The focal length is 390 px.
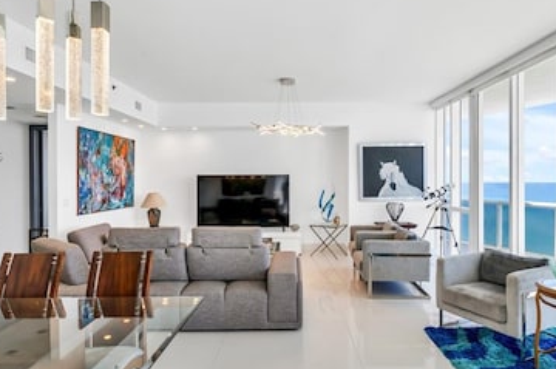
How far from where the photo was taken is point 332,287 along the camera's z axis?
5234mm

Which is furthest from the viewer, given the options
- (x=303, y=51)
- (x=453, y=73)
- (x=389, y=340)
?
(x=453, y=73)

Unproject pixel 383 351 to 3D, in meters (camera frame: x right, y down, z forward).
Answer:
(0.91, 1.38, 3.30)

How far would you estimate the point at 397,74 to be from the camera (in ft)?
16.7

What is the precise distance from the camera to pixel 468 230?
603 cm

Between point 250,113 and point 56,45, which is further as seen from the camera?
point 250,113

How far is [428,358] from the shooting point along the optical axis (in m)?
3.14

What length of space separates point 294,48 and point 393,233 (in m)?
2.91

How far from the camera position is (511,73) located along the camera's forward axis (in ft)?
14.7

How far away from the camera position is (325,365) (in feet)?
10.1

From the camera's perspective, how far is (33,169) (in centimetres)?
649

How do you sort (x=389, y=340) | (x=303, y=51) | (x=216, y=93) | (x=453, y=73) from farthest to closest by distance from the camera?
(x=216, y=93) → (x=453, y=73) → (x=303, y=51) → (x=389, y=340)

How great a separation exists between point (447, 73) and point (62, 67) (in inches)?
184

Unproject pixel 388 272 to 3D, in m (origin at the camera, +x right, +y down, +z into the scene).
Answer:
(1.36, 1.05, 4.70)

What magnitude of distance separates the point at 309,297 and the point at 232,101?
12.5 ft

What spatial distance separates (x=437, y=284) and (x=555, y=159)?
1.84 m

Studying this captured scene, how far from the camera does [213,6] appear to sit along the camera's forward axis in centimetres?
301

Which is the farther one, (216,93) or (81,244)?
(216,93)

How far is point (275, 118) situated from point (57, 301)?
5187 millimetres

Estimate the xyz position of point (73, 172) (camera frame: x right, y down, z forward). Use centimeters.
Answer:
(-275, -20, 539)

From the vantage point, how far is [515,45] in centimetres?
388

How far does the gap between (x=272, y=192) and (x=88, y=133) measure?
133 inches
